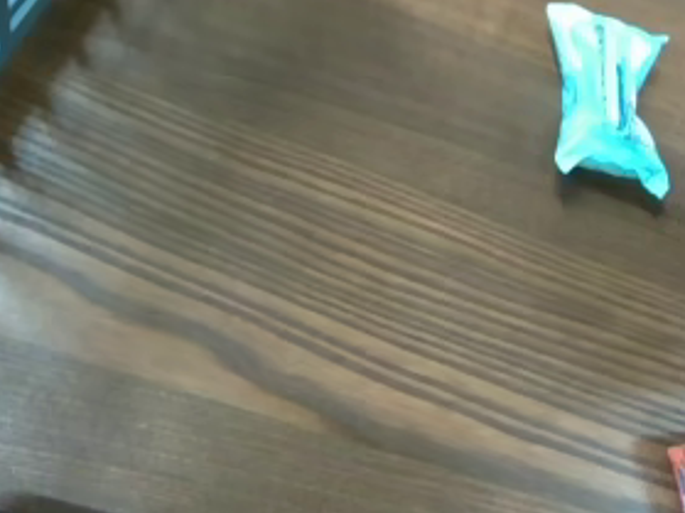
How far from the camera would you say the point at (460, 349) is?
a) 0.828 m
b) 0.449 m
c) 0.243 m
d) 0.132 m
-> b)
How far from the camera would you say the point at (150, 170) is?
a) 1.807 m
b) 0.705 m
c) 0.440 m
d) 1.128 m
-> c)
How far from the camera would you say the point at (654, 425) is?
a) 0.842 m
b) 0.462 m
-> b)
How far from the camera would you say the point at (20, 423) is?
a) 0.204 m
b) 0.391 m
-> b)
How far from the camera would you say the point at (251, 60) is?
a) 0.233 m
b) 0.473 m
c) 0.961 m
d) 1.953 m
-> b)
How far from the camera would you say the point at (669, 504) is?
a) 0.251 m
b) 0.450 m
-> b)
